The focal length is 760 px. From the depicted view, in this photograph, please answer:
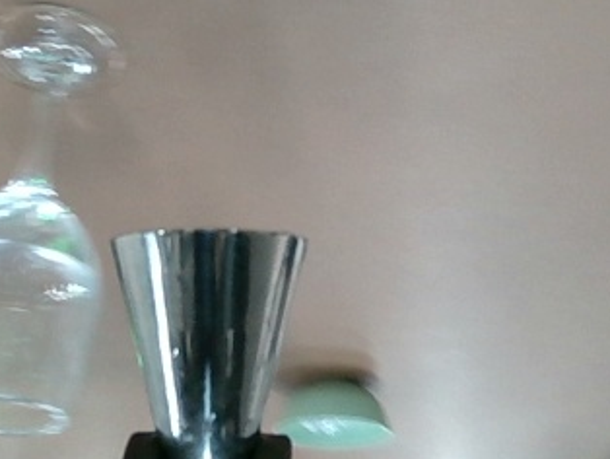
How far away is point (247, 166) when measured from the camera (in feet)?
1.62

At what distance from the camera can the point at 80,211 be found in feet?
1.78

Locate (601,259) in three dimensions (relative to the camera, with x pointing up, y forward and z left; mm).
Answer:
(-24, 618, -236)

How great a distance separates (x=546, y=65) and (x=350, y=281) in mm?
287

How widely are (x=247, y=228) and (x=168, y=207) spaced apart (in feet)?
0.21

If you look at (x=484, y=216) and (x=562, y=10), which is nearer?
(x=562, y=10)

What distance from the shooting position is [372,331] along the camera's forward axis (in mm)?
759

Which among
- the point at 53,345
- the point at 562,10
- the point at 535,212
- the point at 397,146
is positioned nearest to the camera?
the point at 53,345

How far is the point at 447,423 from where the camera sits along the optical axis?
1075 mm

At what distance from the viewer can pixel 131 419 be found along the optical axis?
3.435ft

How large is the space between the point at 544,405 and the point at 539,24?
71.9 centimetres

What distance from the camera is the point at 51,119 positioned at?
0.44 metres

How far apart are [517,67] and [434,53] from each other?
0.05 metres

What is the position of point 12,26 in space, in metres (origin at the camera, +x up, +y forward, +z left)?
(0.104, 0.375, 0.150)

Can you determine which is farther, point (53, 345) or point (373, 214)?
point (373, 214)

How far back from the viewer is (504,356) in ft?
2.71

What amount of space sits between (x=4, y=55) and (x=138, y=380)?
56.4cm

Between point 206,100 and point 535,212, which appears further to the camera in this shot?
point 535,212

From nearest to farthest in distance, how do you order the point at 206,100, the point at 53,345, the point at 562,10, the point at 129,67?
the point at 53,345
the point at 562,10
the point at 129,67
the point at 206,100

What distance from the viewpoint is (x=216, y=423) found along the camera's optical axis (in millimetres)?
142

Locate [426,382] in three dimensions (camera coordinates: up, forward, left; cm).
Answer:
(-18.0, 90.2, -14.2)

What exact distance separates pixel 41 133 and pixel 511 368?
23.70 inches

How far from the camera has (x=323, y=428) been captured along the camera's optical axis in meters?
0.89
